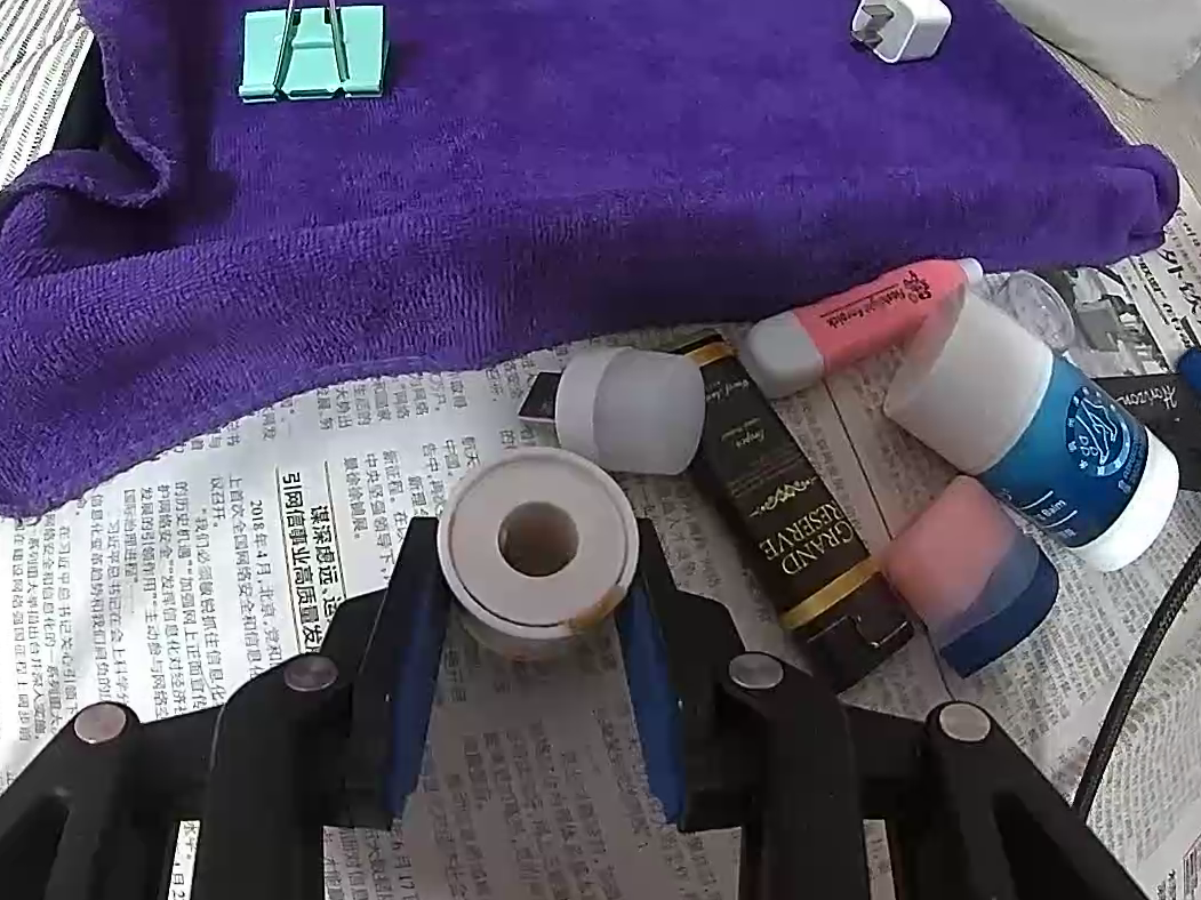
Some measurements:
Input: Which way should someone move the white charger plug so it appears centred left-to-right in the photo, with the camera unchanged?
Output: Left
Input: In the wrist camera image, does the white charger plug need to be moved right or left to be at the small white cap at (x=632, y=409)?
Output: Left
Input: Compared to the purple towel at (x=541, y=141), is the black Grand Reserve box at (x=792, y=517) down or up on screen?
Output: Down
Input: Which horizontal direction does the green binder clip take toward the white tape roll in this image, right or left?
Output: Right
